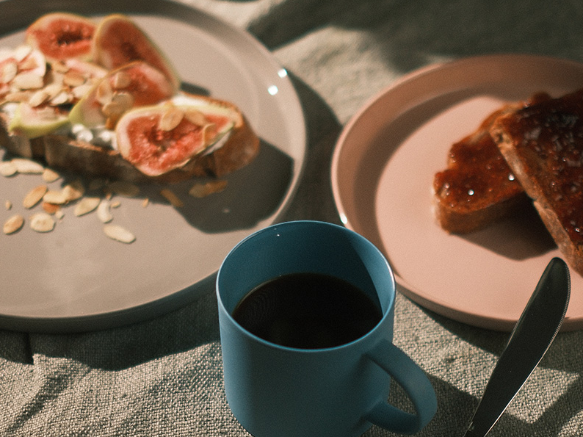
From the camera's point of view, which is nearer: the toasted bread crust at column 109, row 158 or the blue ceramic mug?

blue ceramic mug

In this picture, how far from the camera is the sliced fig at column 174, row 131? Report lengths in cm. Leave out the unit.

52.3

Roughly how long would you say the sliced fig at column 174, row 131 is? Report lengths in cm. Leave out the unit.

6.3

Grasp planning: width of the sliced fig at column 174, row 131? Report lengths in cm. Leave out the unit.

3.3

